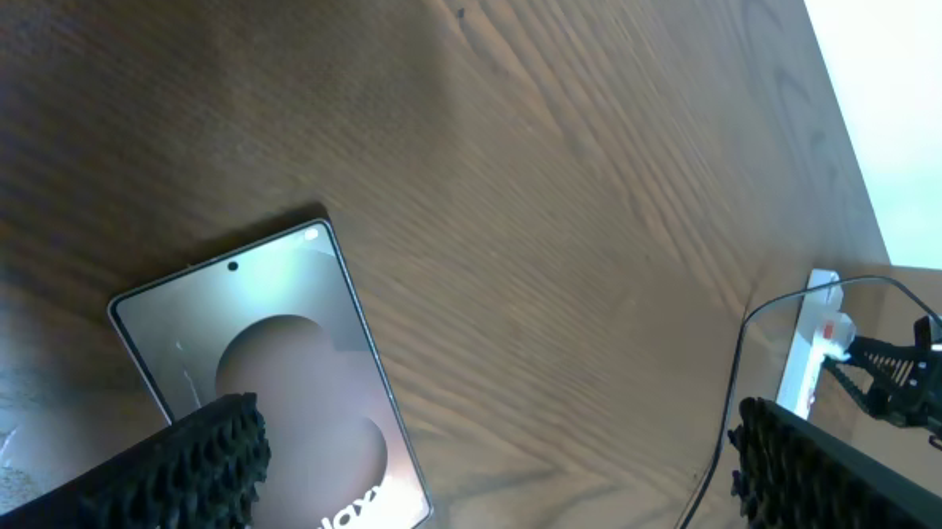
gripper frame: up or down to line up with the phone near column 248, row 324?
Down

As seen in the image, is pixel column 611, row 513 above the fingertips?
No

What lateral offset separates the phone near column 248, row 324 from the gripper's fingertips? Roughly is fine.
Left 10cm

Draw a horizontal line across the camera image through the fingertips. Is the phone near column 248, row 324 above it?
Yes

